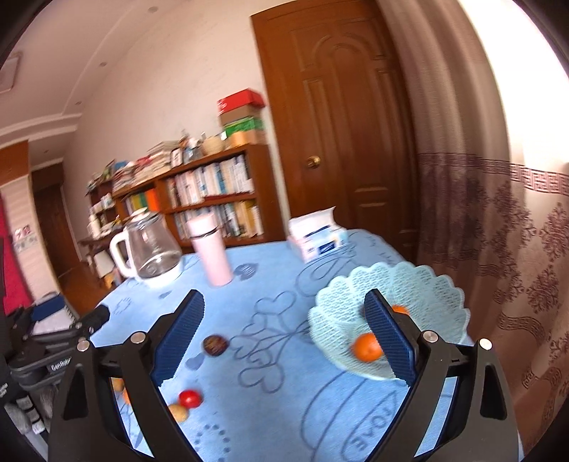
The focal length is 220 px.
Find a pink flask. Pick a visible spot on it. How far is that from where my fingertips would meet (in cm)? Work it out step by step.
Where the fingertips would meet: pixel (284, 293), depth ≈ 12.9 cm
Pink flask: pixel (208, 244), depth ≈ 44.8 cm
Forward = object depth − fingertip depth = 44.8 − 12.9 = 31.9 cm
Right of the fingertips ≈ -15.8 cm
Down from the fingertips ≈ -1.1 cm
Distance = √(forward² + right² + down²) = √(31.9² + (-15.8)² + (-1.1)²) = 35.6 cm
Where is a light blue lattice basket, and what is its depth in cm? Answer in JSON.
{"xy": [433, 302], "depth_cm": 25.6}
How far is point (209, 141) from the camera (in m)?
1.12
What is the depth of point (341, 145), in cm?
110.6
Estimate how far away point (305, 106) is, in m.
1.09
